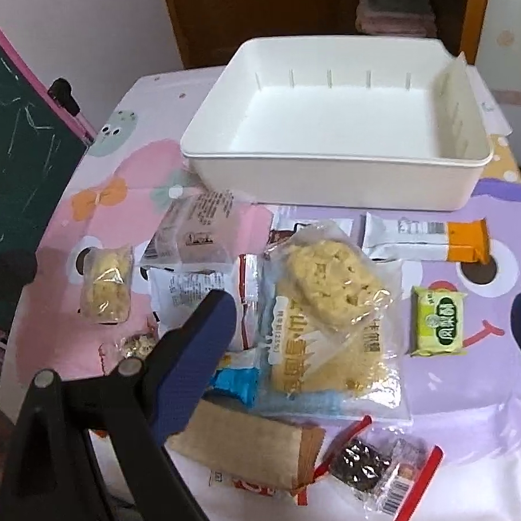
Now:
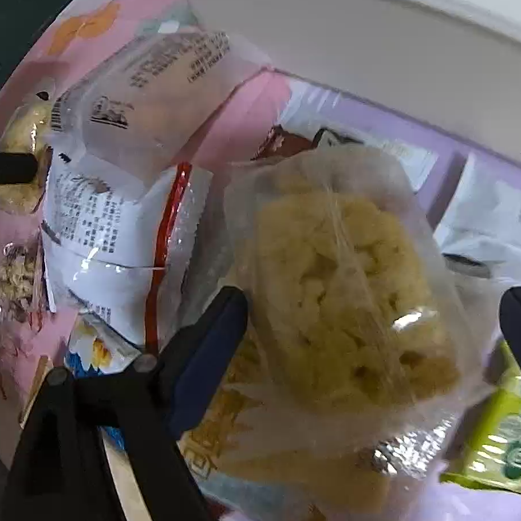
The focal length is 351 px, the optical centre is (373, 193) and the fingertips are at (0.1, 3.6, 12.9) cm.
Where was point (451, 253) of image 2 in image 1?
[374, 258]
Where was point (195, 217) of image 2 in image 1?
[254, 277]
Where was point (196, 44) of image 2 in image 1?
[220, 198]
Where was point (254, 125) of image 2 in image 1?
[259, 232]
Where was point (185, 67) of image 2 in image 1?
[222, 211]
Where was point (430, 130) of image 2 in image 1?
[345, 209]
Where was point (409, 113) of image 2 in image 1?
[332, 204]
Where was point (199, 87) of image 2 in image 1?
[231, 219]
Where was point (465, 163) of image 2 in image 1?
[366, 217]
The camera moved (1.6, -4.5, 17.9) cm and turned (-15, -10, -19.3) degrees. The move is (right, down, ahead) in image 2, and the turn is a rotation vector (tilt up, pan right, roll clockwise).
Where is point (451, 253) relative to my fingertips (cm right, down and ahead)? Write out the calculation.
In image 1: (374, 258)
Lens distortion: small
Corrected for the turn = (374, 258) rotated by (15, 10, 19.3) degrees = (428, 174)
Parallax in y = 174 - 253 = -79 px
Pixels from centre = 174 - 193 = -19 px
Depth = (focal length * move down - pixels from centre * move ahead) / parallax = (351 * (-4.5) - (-19) * 17.9) / (-79) = (-1579.5 - (-340.1)) / (-79) = -1239.4 / (-79) = 15.7 cm
Right of the camera ~ 3.6 cm
Down from the camera ~ 2.8 cm
From the fingertips = (right, down, depth) - fingertips = (3.6, 2.8, 15.7) - (0.1, 3.6, 12.9) = (3.5, -0.8, 2.8) cm
If I closed now, would that point be between the fingertips? no
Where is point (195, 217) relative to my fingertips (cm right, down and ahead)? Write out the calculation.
In image 1: (254, 277)
Lens distortion: significant, but it mostly cancels in the depth
Corrected for the turn = (254, 277) rotated by (15, 10, 19.3) degrees = (315, 152)
Parallax in x = 315 - 195 = 120 px
Pixels from centre = 315 - 373 = -58 px
Depth = (focal length * move right - pixels from centre * move ahead) / parallax = (351 * 1.6 - (-58) * 17.9) / 120 = (561.6 - (-1038.2)) / 120 = 1599.8 / 120 = 13.3 cm
Right of the camera ~ -7.4 cm
Down from the camera ~ 1.0 cm
From the fingertips = (right, down, depth) - fingertips = (-7.4, 1.0, 13.3) - (0.1, 3.6, 12.9) = (-7.5, -2.6, 0.4) cm
If I closed now, would that point be between the fingertips? no
